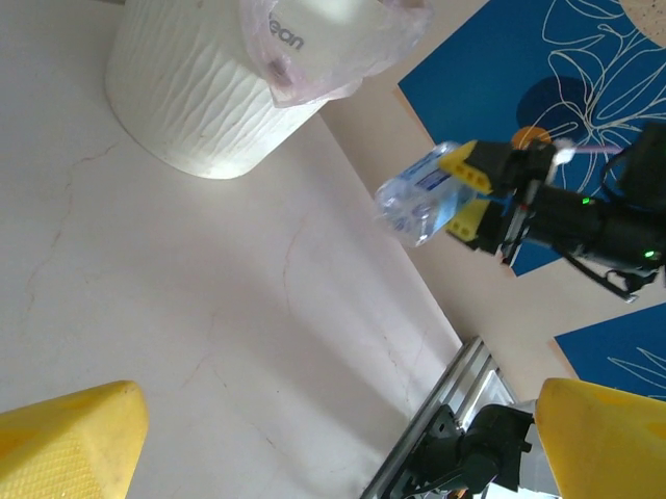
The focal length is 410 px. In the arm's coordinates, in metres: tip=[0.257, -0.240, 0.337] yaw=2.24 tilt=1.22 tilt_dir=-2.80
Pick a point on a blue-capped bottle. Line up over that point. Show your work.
Blue-capped bottle: at (419, 200)
Spot straight below the gripper: below the image
Gap right in the image ≈ 0.175 m
Gap up in the image ≈ 0.236 m
Image right, in the arm's axes = (cos(yaw), sin(yaw)) = (cos(2.24), sin(2.24)) = (-0.620, 0.784)
Image up, in the arm's axes = (-sin(yaw), cos(yaw)) = (-0.784, -0.620)
Move = gap right · image right + gap up · image up = 0.175 · (-0.620, 0.784) + 0.236 · (-0.784, -0.620) = (-0.294, -0.009) m
Target = tip + move = (0.257, -0.240) + (-0.294, -0.009) = (-0.037, -0.249) m
Length of the move = √((-0.294)² + (-0.009)²) = 0.294 m
Lined up already (within 0.02 m)? 0.294 ≥ 0.02, so no
